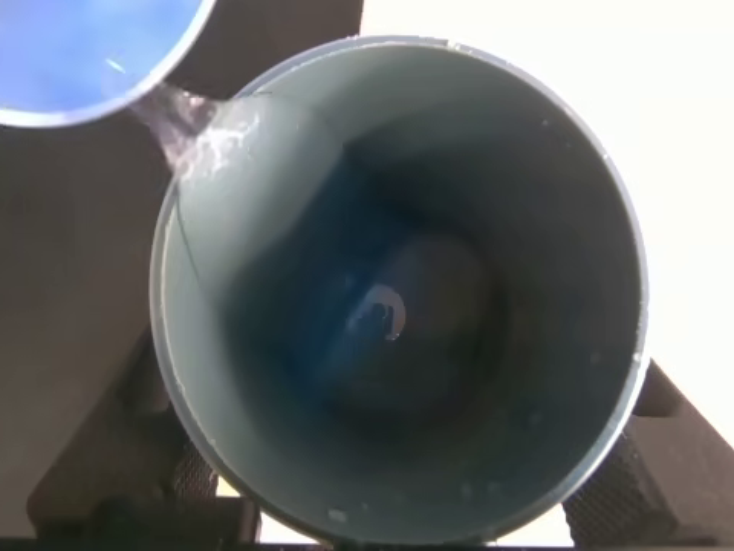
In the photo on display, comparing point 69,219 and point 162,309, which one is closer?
point 162,309

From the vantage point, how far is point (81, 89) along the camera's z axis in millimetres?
95

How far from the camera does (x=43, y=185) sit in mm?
209

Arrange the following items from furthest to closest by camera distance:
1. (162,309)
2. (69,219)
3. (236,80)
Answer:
(236,80) > (69,219) > (162,309)

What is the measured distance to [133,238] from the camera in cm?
28.0

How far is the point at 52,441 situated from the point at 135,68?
30.5cm

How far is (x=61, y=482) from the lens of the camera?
67 mm

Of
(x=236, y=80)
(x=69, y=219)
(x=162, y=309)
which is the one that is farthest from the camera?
(x=236, y=80)

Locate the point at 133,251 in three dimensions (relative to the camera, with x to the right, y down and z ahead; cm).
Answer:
(-13.8, -1.4, 28.6)

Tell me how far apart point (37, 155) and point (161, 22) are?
13.5 cm

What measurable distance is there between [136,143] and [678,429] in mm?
252

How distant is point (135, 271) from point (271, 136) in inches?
9.87

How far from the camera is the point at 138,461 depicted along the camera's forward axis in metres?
0.071

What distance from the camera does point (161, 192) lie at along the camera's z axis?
28.1 centimetres

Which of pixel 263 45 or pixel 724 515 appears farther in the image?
pixel 263 45

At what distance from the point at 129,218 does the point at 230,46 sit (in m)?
0.110

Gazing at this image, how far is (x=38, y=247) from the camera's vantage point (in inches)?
8.81

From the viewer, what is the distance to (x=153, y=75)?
0.099 m

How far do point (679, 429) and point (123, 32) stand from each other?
0.422ft

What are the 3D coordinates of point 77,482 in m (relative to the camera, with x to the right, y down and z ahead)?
(-0.041, 0.029, 0.067)

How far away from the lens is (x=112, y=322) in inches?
11.96

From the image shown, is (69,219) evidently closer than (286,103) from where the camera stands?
No

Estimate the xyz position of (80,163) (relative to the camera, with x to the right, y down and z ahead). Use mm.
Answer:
(-132, -52, 221)
